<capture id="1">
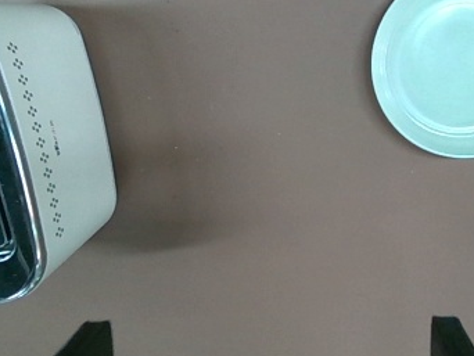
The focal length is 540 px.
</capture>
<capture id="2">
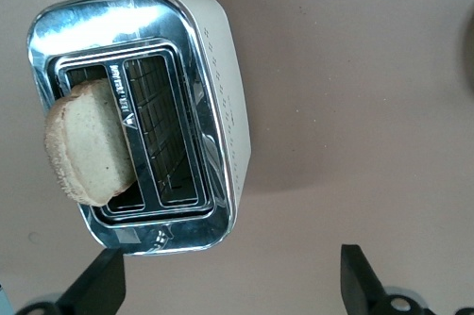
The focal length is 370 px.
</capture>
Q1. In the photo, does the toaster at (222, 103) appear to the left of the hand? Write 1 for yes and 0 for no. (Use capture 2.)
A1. 1

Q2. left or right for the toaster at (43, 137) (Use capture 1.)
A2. Relative to my fingers, the toaster at (43, 137) is on my left.

